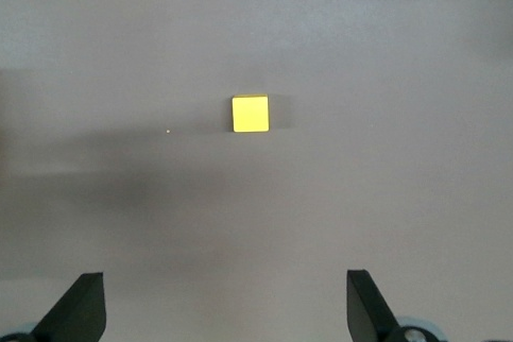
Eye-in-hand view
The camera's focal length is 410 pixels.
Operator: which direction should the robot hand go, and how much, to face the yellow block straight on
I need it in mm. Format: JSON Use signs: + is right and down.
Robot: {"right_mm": 9, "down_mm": -40}
